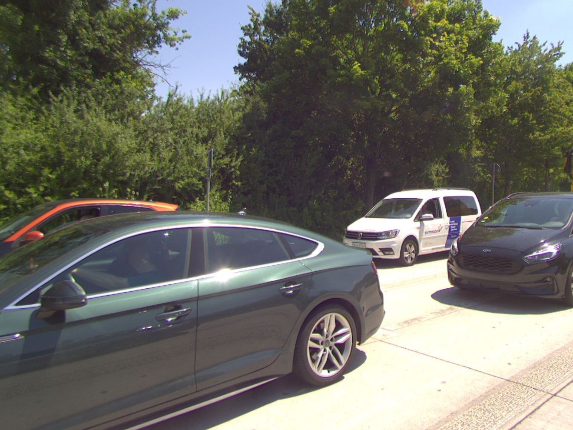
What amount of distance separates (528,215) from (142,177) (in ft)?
33.5

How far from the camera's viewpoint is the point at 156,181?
527 inches

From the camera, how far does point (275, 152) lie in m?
16.9

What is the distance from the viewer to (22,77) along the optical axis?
45.6 ft

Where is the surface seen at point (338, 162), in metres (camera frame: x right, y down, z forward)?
(2.21, -2.15, 18.08)

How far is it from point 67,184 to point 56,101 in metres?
2.96

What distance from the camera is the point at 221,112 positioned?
1552cm

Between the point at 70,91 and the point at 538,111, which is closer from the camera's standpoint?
the point at 70,91

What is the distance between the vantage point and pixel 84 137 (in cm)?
1149

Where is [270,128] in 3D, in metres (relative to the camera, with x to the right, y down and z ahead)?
(-0.62, -3.31, 17.08)

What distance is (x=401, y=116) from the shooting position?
15173 millimetres

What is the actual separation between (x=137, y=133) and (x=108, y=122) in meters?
0.95

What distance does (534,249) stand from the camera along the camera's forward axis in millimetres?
5787

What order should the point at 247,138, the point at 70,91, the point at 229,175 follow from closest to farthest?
the point at 70,91, the point at 229,175, the point at 247,138

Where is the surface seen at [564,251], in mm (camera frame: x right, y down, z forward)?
(3832, 480, 5695)

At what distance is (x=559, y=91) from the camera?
2242 centimetres

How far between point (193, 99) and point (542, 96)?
1987cm

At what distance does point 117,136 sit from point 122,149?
28.2 inches

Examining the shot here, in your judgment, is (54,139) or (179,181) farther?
(179,181)

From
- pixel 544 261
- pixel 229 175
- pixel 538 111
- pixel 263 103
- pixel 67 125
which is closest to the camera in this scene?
pixel 544 261

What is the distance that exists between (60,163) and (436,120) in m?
12.7

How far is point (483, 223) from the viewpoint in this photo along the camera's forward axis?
6996 millimetres

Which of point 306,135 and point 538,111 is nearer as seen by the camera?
point 306,135
